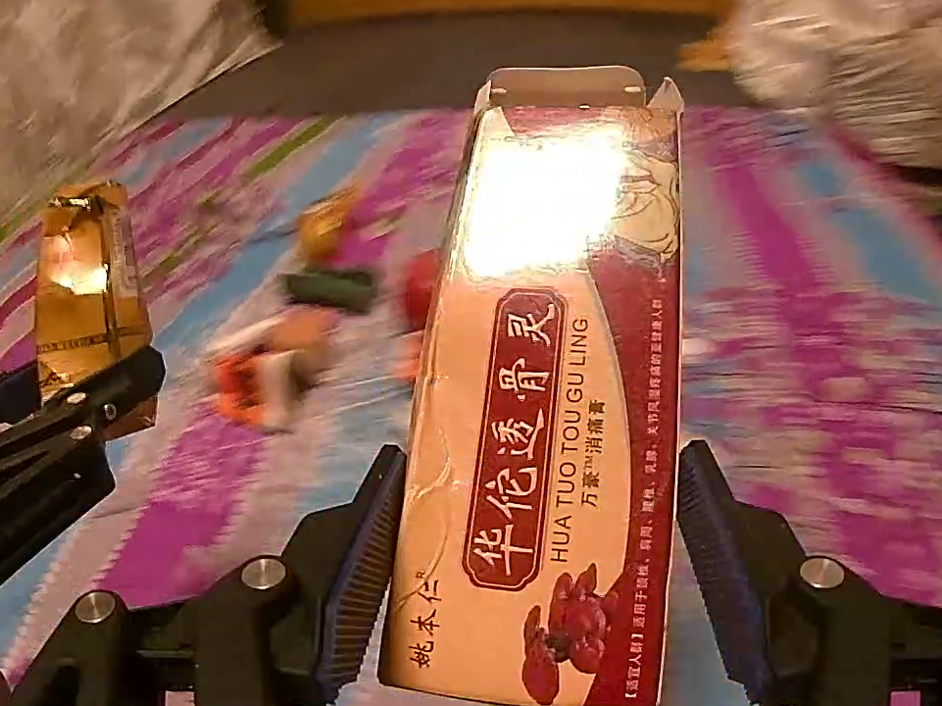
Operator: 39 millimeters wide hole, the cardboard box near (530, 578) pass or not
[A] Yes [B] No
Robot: B
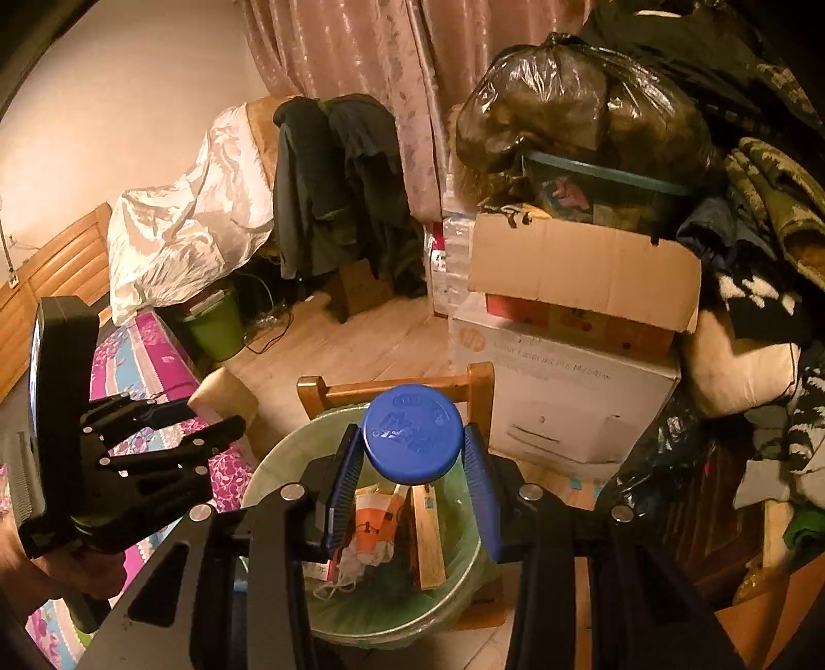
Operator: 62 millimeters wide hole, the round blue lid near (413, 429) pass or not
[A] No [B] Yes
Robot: B
